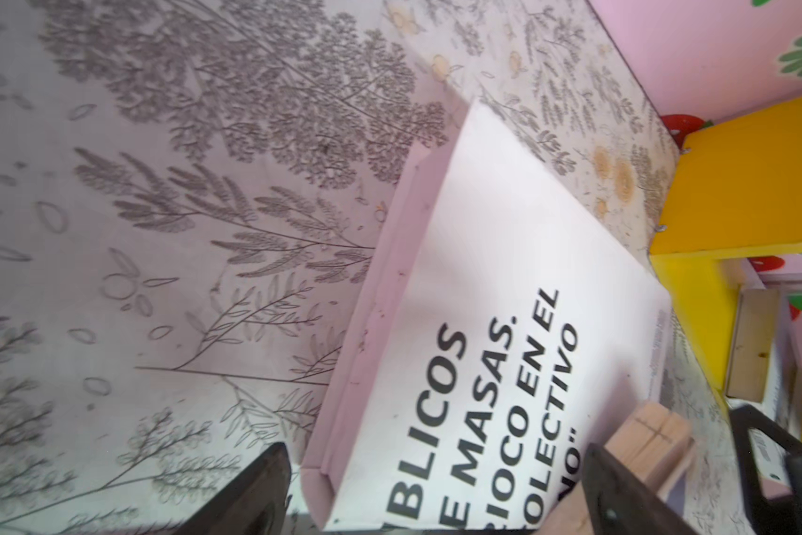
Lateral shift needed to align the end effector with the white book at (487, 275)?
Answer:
Right: 0.023 metres
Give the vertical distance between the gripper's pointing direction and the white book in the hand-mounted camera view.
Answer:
Up: 0.028 metres
